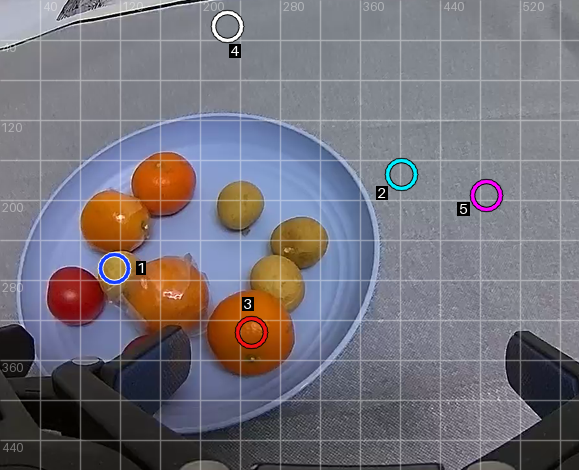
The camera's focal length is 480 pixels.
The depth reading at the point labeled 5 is 28.2 cm.
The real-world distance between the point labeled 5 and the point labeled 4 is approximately 27.7 cm.
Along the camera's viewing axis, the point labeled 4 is 41.3 cm out.
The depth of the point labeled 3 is 20.8 cm.
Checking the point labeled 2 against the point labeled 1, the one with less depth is the point labeled 1.
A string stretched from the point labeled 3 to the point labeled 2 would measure 14.8 cm.
